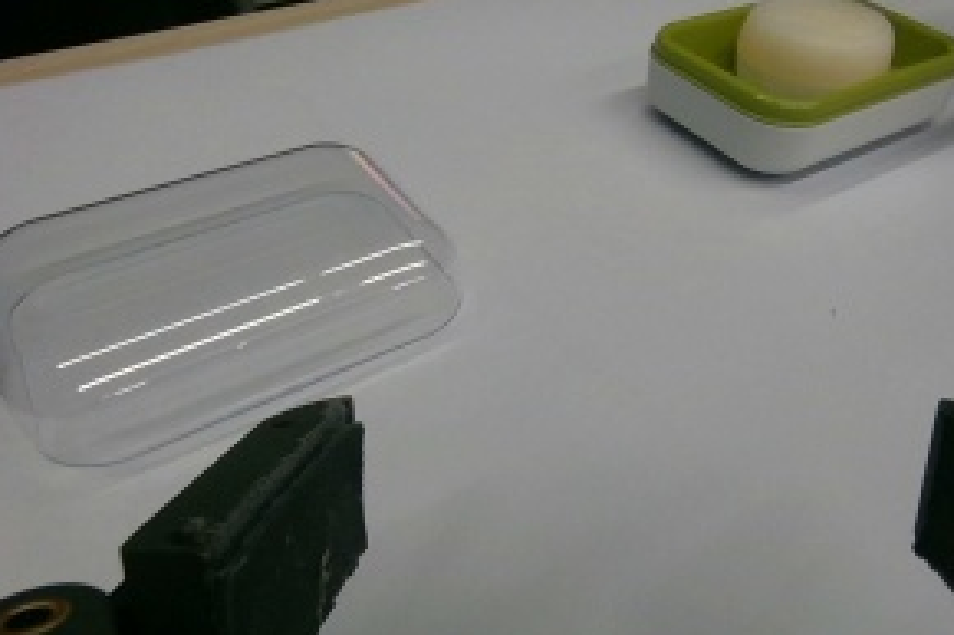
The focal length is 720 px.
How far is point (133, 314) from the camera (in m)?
0.220
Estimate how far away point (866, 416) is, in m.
0.224
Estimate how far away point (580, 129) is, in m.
0.332
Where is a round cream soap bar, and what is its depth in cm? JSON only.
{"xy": [814, 47], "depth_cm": 30.1}
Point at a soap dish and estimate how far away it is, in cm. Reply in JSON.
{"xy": [189, 297], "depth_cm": 22.7}
